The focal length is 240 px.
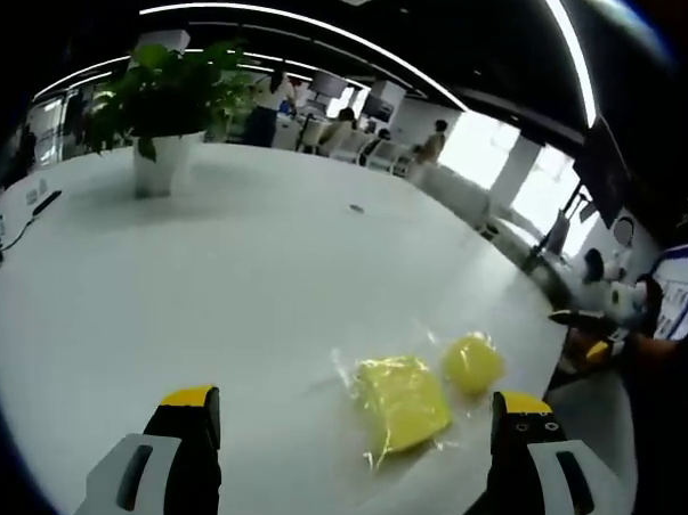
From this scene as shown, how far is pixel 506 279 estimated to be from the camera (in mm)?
634

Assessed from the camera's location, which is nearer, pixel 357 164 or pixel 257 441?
pixel 257 441

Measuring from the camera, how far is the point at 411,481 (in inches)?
5.36

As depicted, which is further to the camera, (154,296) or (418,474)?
(154,296)

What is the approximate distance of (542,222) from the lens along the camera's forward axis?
3293 mm

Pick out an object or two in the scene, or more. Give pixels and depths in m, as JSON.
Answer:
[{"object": "people", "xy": [345, 128], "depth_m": 2.485}]

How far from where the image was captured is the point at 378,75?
4.890 metres

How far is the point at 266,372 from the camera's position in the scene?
195 mm

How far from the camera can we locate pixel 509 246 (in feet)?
6.333

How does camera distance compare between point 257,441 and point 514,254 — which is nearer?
point 257,441

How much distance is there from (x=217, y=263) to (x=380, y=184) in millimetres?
836

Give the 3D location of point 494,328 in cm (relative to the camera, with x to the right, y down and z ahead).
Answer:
(28.6, 13.1, 38.1)

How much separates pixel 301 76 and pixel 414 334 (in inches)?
279.92

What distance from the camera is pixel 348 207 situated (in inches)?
23.67

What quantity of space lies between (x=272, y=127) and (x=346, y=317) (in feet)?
8.735

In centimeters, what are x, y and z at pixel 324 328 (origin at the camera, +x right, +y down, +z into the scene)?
(-2.2, 8.0, 26.3)

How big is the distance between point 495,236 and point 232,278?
244.7cm

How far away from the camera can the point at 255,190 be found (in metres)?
0.508
